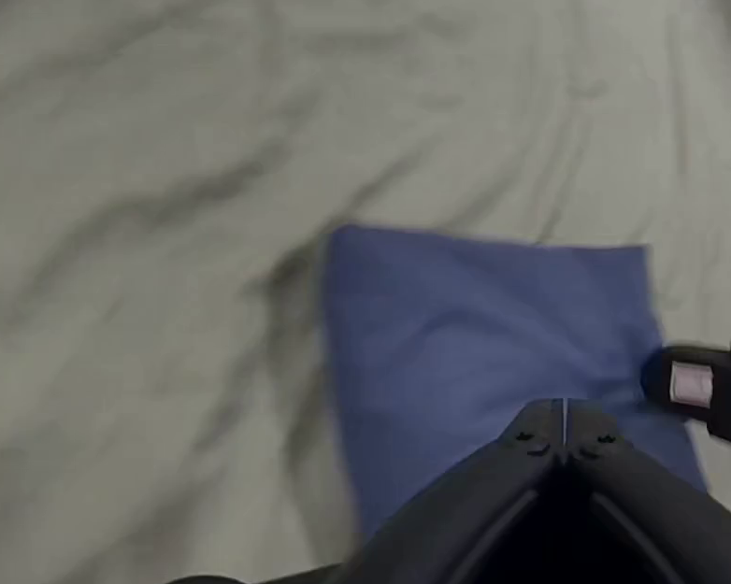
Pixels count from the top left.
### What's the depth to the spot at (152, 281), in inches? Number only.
8

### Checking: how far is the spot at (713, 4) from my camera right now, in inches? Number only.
30

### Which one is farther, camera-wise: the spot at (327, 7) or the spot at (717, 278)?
spot at (717, 278)

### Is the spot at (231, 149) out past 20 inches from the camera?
no

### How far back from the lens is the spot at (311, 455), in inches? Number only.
9

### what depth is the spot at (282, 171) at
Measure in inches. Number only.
10

